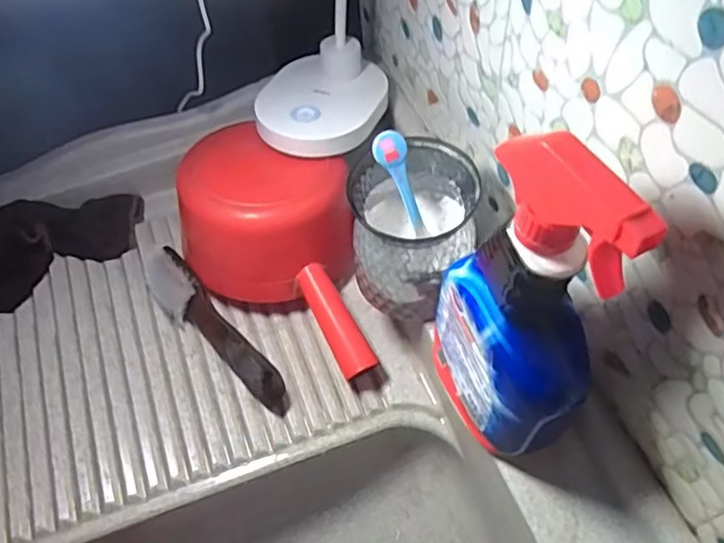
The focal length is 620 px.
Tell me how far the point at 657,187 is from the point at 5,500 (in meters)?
0.546

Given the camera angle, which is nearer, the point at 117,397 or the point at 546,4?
the point at 546,4

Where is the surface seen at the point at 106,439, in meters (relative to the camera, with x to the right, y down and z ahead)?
(-0.226, 0.148, 0.545)

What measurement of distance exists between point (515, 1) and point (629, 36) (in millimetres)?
106

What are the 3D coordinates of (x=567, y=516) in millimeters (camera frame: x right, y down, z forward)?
(148, 177, 445)

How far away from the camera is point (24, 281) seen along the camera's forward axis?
62.5cm

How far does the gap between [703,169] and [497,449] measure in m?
0.257

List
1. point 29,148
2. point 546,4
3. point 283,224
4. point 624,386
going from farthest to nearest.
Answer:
1. point 29,148
2. point 283,224
3. point 624,386
4. point 546,4

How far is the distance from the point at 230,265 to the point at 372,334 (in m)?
0.155

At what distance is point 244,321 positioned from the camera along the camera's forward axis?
2.036 ft

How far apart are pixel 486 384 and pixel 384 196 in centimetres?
20.4

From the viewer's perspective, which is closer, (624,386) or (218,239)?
(624,386)

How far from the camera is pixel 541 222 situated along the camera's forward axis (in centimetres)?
30.2

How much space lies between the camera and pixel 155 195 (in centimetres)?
70.3

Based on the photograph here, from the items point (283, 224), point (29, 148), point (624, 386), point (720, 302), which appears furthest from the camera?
point (29, 148)

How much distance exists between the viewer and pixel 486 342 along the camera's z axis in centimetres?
38.7

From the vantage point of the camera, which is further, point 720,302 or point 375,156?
point 375,156

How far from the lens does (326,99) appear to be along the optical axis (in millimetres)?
608

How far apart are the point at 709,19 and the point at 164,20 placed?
0.416 meters

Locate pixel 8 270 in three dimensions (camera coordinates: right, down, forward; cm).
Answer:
(-35.7, -0.1, 62.3)

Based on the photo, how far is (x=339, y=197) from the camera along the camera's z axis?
22.04 inches

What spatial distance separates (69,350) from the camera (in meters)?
0.594

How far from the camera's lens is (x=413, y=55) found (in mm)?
580
